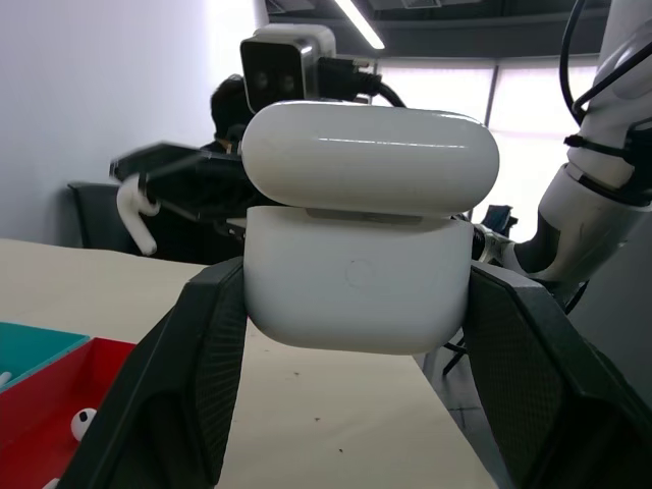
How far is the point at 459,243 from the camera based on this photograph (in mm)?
86

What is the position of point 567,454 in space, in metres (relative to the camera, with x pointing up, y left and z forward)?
(-0.033, -0.038, 0.062)

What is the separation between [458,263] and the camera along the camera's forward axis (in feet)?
0.284

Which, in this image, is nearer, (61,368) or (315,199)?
(315,199)

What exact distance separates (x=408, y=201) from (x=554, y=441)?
0.047 metres

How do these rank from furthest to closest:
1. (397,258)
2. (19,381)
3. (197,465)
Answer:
(19,381), (397,258), (197,465)

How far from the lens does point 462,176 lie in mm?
76

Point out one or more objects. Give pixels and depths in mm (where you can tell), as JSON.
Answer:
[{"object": "white earbud", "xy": [132, 208]}, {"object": "case", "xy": [358, 286], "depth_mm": 86}]

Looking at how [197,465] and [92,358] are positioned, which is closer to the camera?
[197,465]

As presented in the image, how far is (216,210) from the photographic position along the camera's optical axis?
182 millimetres

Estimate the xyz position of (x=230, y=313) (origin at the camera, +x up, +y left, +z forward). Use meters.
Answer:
(-0.014, 0.019, 0.080)

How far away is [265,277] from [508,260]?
31.4 cm

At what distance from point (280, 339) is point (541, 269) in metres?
0.299

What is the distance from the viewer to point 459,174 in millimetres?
76

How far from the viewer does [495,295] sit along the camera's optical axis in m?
0.080

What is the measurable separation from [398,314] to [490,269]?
0.077 feet

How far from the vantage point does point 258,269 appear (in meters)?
0.088

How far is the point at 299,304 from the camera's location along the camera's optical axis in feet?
0.283
